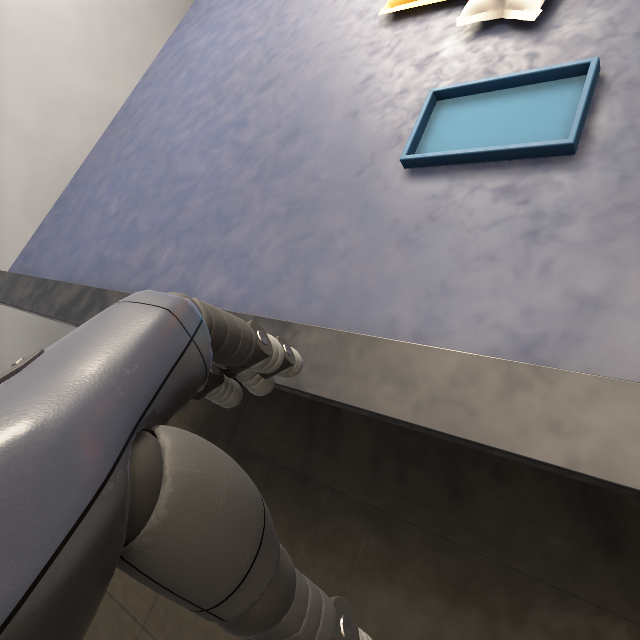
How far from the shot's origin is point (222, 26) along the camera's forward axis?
130.2 centimetres

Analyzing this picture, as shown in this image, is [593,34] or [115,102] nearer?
[593,34]

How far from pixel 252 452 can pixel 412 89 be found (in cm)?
121.4

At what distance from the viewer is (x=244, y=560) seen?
0.101 m

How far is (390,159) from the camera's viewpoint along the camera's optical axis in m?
0.666

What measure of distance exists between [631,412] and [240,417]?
1442 mm

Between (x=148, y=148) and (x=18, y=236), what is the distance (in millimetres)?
647

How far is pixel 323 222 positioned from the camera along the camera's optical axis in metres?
0.675

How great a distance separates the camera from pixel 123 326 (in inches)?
4.40

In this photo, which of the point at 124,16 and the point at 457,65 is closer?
the point at 457,65

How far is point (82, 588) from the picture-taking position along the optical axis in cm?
7.1

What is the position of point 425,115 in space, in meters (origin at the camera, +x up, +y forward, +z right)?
(0.281, 0.652, 0.145)

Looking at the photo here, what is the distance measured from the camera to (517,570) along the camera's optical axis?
103.7 centimetres

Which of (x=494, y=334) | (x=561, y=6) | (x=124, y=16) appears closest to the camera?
(x=494, y=334)

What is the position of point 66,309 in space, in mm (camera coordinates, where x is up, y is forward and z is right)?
(20, 908, -485)

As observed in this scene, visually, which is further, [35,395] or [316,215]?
[316,215]

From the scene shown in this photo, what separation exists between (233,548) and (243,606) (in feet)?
0.057

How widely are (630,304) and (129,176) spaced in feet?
3.517

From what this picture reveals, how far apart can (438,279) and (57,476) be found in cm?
48.9

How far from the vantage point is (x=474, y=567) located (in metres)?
1.081

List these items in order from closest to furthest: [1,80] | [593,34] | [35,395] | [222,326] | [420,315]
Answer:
[35,395], [222,326], [420,315], [593,34], [1,80]

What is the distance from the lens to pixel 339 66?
34.05 inches

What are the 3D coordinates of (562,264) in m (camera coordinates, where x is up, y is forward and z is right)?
(0.054, 0.458, 0.234)
